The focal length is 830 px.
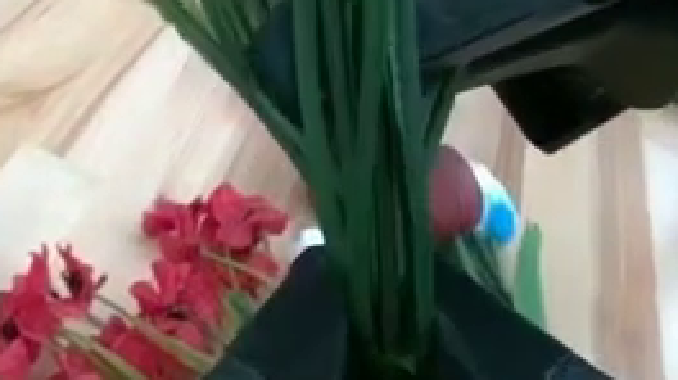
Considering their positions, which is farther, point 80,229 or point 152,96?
point 152,96

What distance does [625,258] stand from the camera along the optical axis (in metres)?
0.52

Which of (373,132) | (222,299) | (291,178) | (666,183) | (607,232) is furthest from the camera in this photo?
(666,183)

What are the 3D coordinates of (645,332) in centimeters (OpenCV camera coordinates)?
(17.1, 7.9, 47.7)

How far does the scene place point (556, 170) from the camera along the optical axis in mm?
553

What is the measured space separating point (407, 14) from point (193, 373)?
0.875ft

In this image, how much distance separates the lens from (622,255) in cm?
51.8

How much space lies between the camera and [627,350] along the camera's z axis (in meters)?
0.46

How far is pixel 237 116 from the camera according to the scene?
1.557 feet

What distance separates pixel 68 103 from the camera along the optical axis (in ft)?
1.42

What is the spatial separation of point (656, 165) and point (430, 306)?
56.0 cm

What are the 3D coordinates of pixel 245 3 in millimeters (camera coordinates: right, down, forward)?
(-11, -23, 100)

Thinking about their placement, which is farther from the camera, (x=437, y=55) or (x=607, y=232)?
(x=607, y=232)

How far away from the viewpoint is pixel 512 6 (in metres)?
0.10

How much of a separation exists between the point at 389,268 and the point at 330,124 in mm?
17

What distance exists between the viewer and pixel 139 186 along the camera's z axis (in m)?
0.41

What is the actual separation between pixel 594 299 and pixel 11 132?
12.93 inches

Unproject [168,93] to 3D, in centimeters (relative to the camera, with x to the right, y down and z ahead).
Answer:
(-9.8, -5.5, 46.7)

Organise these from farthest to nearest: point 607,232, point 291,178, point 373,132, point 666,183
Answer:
point 666,183, point 607,232, point 291,178, point 373,132

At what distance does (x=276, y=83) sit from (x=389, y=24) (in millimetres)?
18

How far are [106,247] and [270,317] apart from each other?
311 millimetres

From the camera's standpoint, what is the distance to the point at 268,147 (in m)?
0.47

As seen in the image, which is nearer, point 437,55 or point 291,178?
point 437,55
